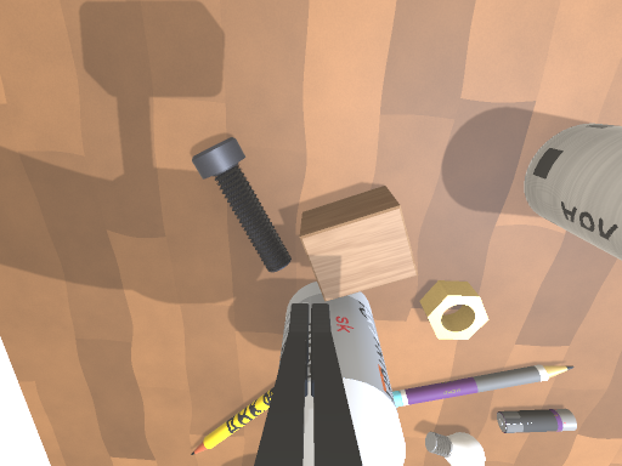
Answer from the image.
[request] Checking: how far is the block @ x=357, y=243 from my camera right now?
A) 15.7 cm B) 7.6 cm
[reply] A)
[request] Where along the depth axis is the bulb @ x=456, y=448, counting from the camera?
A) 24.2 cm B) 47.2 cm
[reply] A)
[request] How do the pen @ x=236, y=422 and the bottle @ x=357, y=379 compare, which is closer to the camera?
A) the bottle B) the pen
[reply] A)
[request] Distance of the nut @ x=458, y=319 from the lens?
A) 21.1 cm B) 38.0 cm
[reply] A)
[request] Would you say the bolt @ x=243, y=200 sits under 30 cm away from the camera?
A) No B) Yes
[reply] B)
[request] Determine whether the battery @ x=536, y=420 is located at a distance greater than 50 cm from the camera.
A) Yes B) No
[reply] B)
